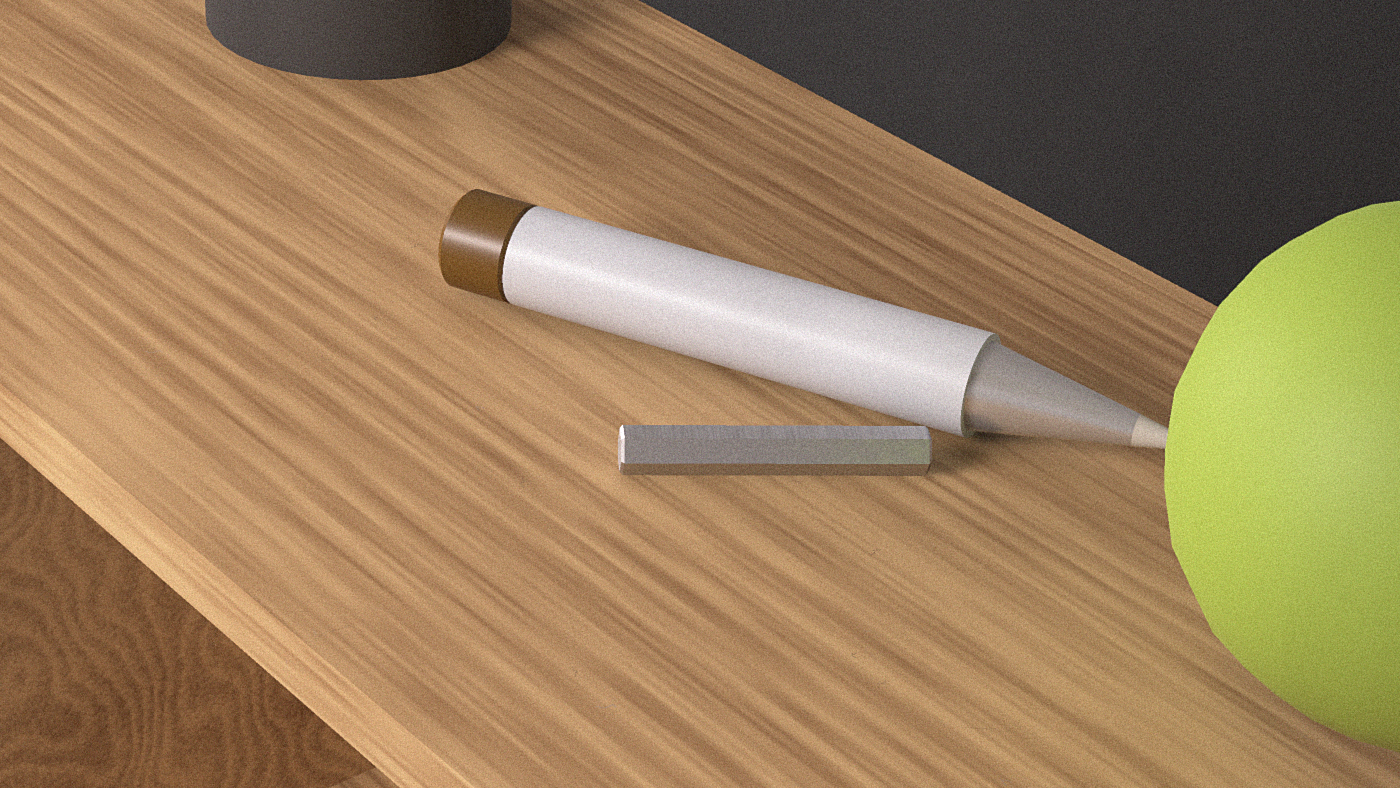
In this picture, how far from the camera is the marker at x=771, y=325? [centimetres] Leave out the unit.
45.1
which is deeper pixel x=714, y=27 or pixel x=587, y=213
pixel x=714, y=27
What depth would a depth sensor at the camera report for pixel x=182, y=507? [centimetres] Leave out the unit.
42.0
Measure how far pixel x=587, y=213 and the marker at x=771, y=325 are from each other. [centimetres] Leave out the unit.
6.8
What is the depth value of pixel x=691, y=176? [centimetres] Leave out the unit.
52.4
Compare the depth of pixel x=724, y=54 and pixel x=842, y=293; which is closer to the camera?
pixel x=842, y=293
